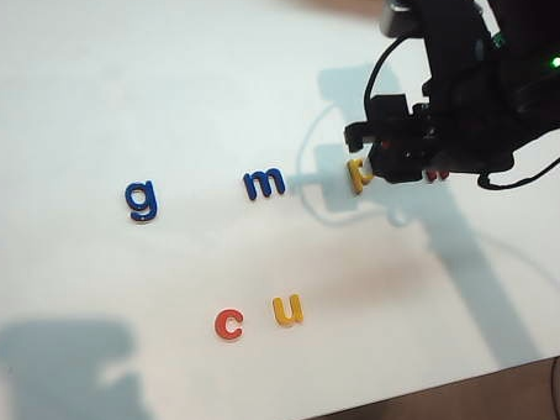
**What's the camera's distance to the table near (x=37, y=90)?
A) 10.5 cm
B) 22.2 cm
C) 5.0 cm
D) 47.0 cm**
D)

**Which is nearer in depth, the surface at (x=217, y=236) or the surface at (x=310, y=46)?
A) the surface at (x=217, y=236)
B) the surface at (x=310, y=46)**
A)

**At what distance from the camera does the surface at (x=347, y=96) appear?
A) 38.3 cm
B) 54.1 cm
C) 108.1 cm
D) 76.5 cm**
B)

**Depth check: which is nearer the camera, the surface at (x=440, y=195) or the surface at (x=310, y=413)?
A) the surface at (x=310, y=413)
B) the surface at (x=440, y=195)**
A)

**What's the distance from my viewpoint to the surface at (x=222, y=287)?
A) 29.7 cm
B) 19.5 cm
C) 45.4 cm**
C)

